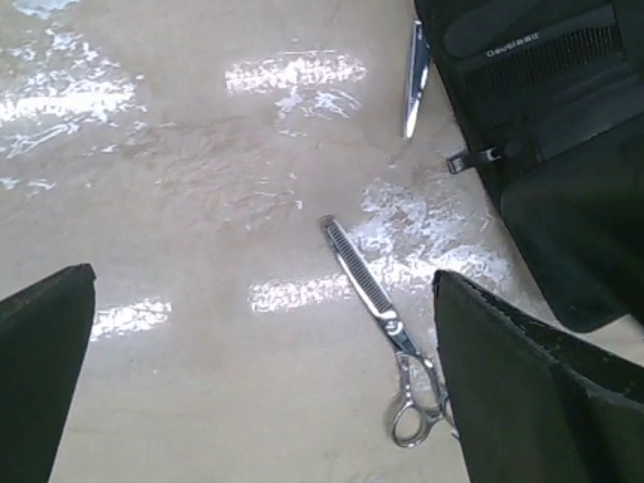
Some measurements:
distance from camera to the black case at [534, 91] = 31.5 centimeters
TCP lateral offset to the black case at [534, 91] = 14.0 centimeters right
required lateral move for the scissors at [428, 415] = right
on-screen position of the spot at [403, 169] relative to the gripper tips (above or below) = above
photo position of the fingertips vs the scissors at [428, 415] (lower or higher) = higher
